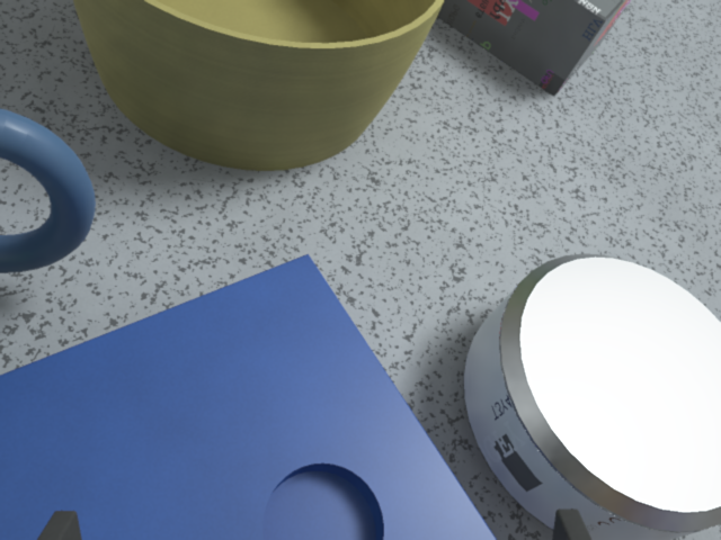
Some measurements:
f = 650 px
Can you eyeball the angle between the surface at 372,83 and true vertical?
~5 degrees

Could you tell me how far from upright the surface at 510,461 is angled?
~0 degrees

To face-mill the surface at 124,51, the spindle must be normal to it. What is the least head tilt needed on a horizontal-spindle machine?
~6 degrees

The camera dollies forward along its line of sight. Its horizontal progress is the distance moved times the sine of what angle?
~36 degrees

